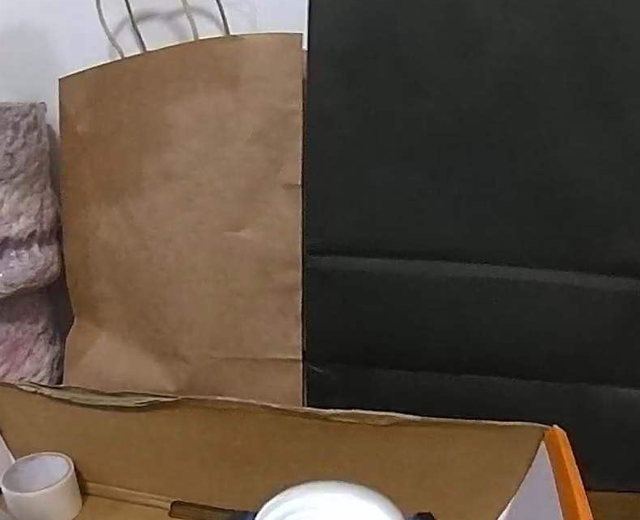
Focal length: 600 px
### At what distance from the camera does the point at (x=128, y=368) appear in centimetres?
42.6

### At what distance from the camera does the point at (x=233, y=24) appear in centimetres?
43.7

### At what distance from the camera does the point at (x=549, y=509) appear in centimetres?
20.5

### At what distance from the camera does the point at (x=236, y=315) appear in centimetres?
39.3

